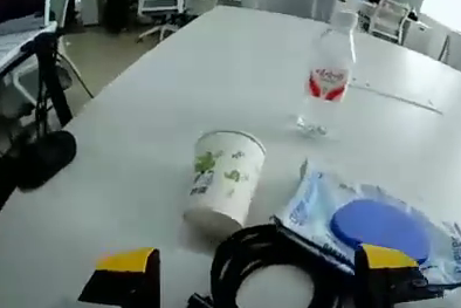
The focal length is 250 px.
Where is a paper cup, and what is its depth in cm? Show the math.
Position in the image: (225, 180)
Endpoints: (193, 180), (255, 190)
Apparent span = √((255 - 193)² + (190 - 180)²) = 63 px
Actual span ≈ 5.3 cm
Depth = focal length · actual span / apparent span = 250 · 5.3 / 63 = 21.0 cm
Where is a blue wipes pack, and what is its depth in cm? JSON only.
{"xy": [379, 232], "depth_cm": 20.1}
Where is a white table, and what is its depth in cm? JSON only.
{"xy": [170, 74], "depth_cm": 43.5}
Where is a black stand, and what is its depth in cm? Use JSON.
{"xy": [53, 150], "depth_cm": 23.0}
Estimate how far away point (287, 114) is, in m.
0.379
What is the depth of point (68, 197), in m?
0.211
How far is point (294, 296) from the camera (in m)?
0.179
